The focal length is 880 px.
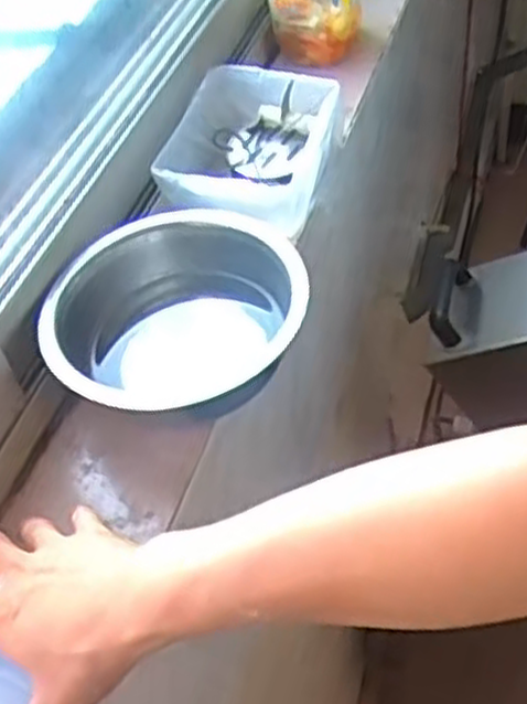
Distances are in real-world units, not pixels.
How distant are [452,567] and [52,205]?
0.43m

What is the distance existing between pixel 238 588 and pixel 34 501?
10.49 inches

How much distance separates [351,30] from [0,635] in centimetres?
67.0

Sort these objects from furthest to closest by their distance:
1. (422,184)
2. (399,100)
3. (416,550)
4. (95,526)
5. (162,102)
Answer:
(422,184) → (399,100) → (162,102) → (95,526) → (416,550)

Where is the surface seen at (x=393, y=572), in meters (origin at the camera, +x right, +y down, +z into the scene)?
(0.057, 0.096, 0.393)

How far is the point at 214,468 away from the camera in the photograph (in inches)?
26.33

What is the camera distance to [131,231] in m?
0.68

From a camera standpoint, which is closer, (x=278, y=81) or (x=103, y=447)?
(x=103, y=447)

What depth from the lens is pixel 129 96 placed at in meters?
0.75

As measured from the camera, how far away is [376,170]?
3.451ft

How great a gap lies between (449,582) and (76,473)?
13.01 inches

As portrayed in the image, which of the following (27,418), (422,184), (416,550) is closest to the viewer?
(416,550)

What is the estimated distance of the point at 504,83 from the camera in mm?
1673

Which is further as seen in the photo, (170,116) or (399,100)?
(399,100)

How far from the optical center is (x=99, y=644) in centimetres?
44.9

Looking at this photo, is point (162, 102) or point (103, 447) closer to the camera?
point (103, 447)

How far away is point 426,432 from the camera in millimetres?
1147

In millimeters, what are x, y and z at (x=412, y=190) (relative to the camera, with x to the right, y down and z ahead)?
(217, -234, 1255)

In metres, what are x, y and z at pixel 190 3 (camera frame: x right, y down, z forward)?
(-0.071, -0.336, 0.836)

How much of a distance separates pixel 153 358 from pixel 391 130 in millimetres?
597

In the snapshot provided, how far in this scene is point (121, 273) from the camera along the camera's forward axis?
0.70 meters

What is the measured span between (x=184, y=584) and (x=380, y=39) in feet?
2.32

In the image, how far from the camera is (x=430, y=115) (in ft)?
4.04
